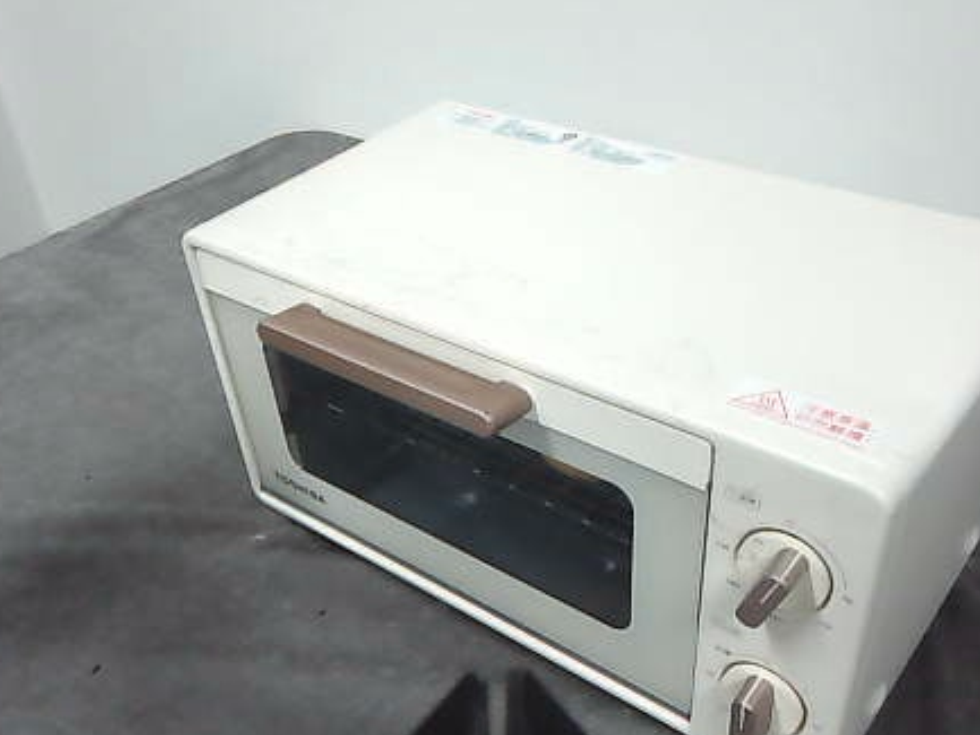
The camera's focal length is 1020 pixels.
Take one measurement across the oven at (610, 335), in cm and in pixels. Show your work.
Real size ≈ 26.9 cm
Edges: (460, 610), (706, 162)
Size in pixels = √((706 − 460)² + (610 − 162)²) = 511 px
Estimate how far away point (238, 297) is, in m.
0.511
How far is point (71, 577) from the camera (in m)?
0.612
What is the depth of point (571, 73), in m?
0.890
